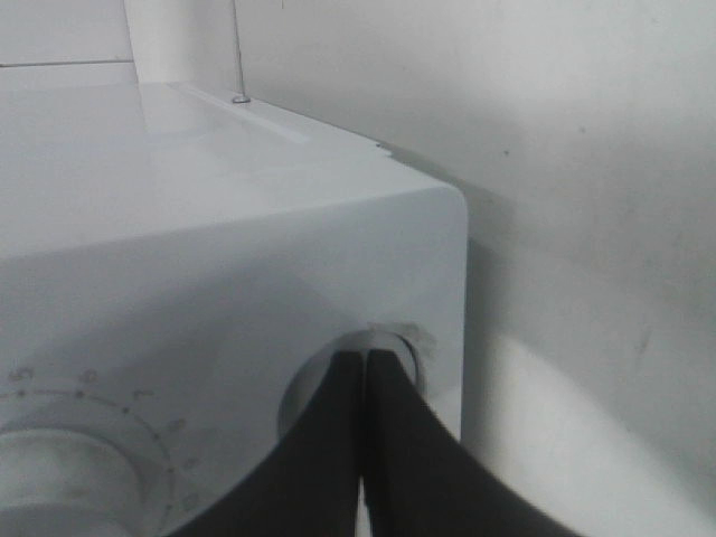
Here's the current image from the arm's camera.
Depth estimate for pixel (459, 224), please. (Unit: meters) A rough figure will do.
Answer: 0.12
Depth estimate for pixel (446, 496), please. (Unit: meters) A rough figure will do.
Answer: 0.07
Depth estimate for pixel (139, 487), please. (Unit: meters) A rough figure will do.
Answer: 0.10
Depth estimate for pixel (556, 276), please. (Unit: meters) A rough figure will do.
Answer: 0.12
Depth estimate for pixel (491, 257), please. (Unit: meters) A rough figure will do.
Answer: 0.14
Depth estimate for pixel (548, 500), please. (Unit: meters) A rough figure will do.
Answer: 0.14
